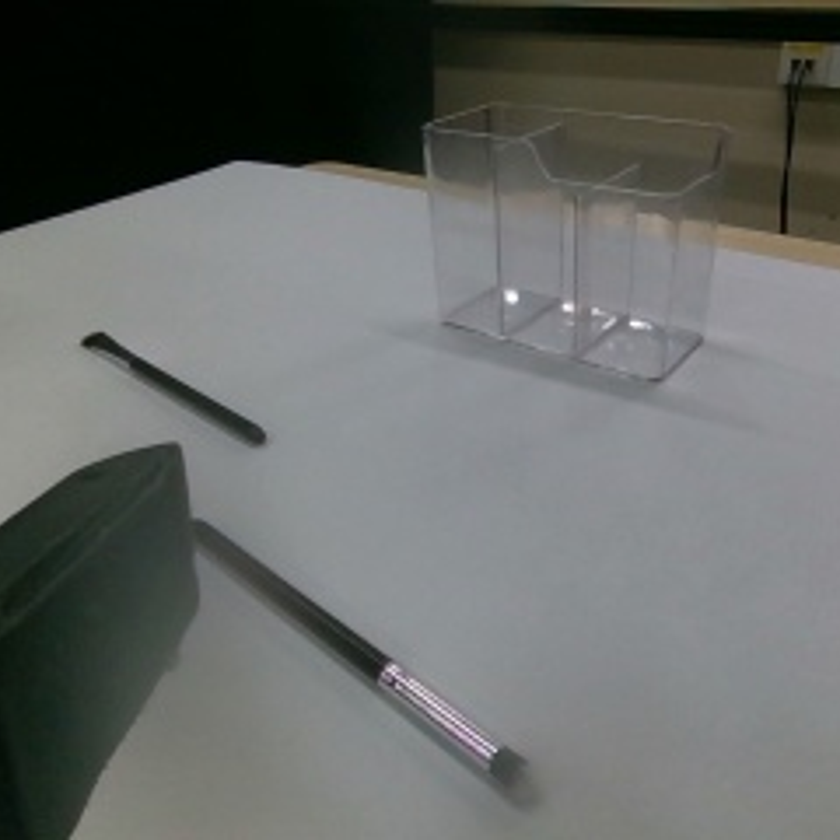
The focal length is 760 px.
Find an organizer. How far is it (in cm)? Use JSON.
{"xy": [575, 194], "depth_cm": 31.6}
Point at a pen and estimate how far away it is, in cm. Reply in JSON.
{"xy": [491, 757], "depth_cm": 18.6}
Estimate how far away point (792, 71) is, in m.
1.348
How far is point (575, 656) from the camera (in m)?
0.215
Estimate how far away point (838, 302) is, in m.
0.404
